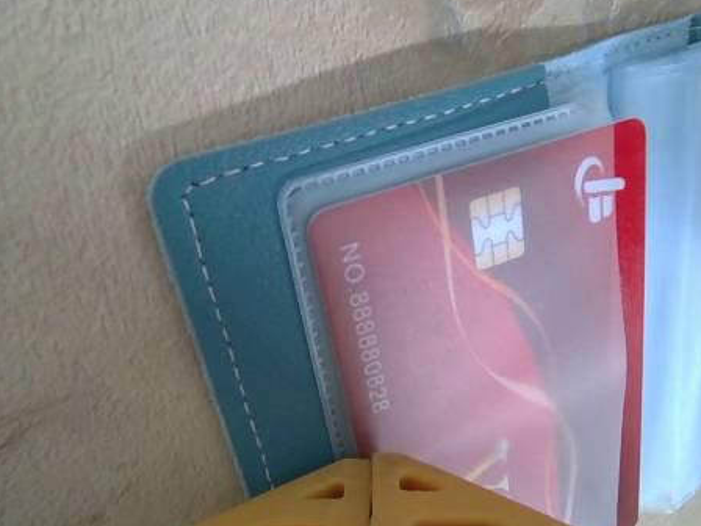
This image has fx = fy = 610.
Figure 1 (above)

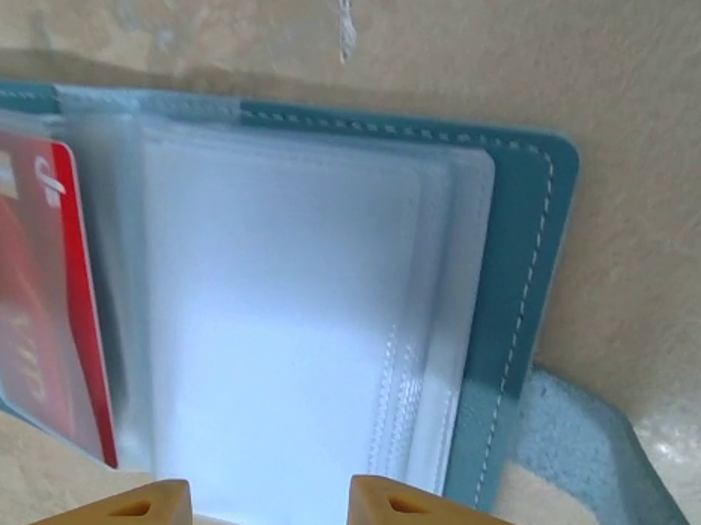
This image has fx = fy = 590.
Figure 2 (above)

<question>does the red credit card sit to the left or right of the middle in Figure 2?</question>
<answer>left</answer>
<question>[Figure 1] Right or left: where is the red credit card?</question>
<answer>right</answer>
